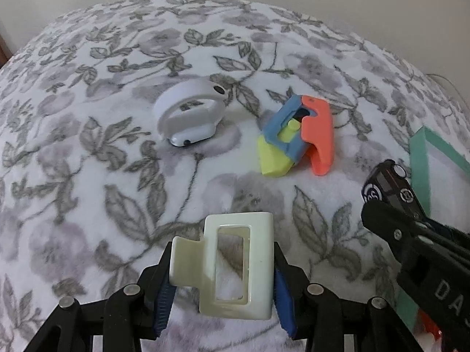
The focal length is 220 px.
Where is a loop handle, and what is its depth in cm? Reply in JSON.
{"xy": [190, 113], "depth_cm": 18.5}
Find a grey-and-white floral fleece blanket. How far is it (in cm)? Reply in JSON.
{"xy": [75, 176], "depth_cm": 17.5}
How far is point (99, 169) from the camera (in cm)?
17.7
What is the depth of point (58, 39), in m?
0.301
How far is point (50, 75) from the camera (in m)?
0.244
